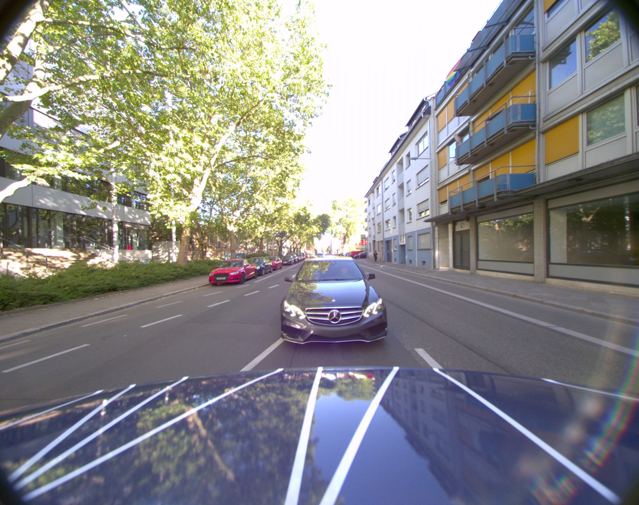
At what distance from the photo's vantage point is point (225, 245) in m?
55.7

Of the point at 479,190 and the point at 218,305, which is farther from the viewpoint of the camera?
the point at 479,190

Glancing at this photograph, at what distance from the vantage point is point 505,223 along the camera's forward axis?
12073mm

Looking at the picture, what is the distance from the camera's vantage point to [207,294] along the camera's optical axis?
410 inches

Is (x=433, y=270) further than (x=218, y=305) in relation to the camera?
Yes

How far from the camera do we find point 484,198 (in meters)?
10.1

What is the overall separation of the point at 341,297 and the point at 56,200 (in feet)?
86.6

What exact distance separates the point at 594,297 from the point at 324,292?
887cm

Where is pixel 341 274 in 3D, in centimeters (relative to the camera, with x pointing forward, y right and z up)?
(562, 52, -47)

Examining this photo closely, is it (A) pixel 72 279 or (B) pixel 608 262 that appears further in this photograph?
(B) pixel 608 262

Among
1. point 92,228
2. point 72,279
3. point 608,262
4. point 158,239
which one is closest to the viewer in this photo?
point 72,279

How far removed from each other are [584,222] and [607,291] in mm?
8883

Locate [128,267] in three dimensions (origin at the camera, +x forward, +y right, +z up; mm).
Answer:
(11817, -10105, -660)

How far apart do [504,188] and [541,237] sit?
2.41 m

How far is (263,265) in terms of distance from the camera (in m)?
17.5

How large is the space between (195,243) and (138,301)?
123 ft

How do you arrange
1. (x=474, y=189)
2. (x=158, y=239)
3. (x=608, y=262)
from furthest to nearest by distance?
(x=158, y=239)
(x=608, y=262)
(x=474, y=189)

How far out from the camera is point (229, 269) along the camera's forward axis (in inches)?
500

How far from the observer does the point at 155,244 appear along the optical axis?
35.4 metres

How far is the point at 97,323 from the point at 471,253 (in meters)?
16.7

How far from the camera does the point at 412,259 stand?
868 inches

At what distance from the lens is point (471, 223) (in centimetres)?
1309

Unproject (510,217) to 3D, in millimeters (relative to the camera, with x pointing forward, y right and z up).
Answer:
(10521, 8886, 1779)
